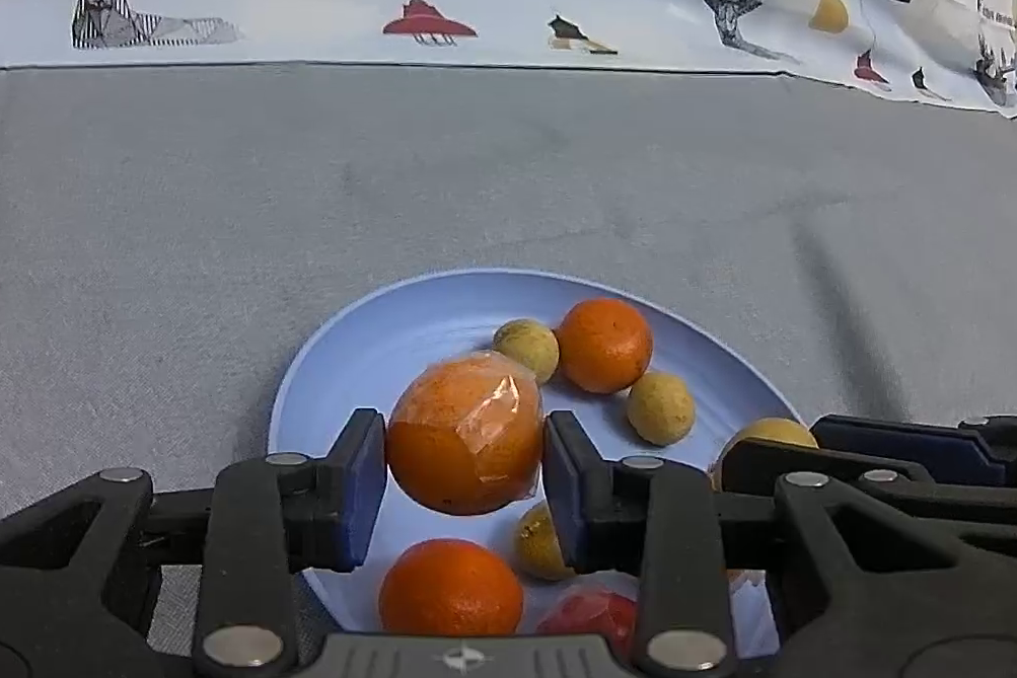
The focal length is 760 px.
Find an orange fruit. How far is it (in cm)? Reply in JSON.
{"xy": [443, 586], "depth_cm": 18.1}
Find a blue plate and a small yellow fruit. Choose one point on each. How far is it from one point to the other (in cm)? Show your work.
Blue plate: pixel (365, 357), depth: about 27.1 cm
Small yellow fruit: pixel (657, 402), depth: about 27.3 cm
Offset in the image plane: about 10.9 cm
Depth offset = 27.3 - 27.1 = 0.2 cm
Straight-line distance = sqrt(offset in the image plane^2 + depth offset^2) = sqrt(10.9^2 + 0.2^2) = 10.9 cm
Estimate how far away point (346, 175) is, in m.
0.394
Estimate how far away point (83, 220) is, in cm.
31.1
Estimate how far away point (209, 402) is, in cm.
25.2
